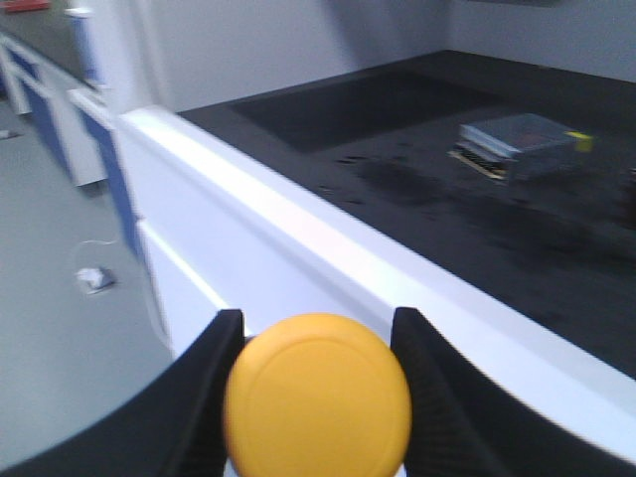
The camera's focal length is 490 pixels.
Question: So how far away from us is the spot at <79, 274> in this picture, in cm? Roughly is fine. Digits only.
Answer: 195

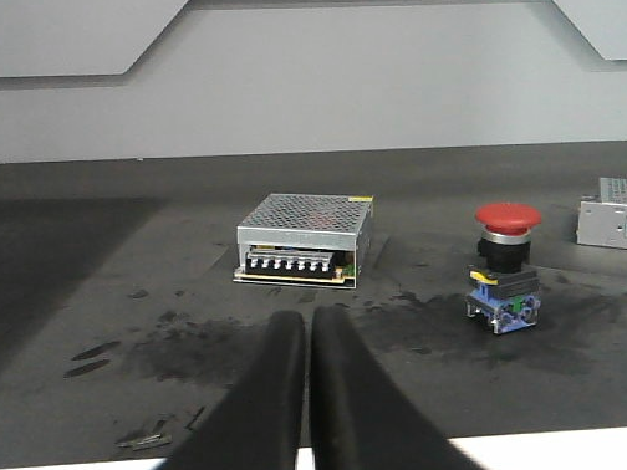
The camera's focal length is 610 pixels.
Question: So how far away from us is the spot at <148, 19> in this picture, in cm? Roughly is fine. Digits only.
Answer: 86

